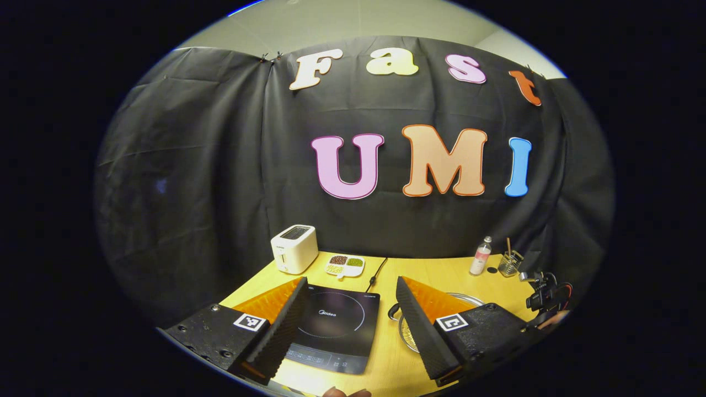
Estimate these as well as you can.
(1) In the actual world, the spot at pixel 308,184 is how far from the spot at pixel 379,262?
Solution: 47.3 centimeters
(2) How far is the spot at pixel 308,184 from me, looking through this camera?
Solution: 71.5 centimeters
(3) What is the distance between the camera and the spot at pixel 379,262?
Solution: 68.9 centimeters
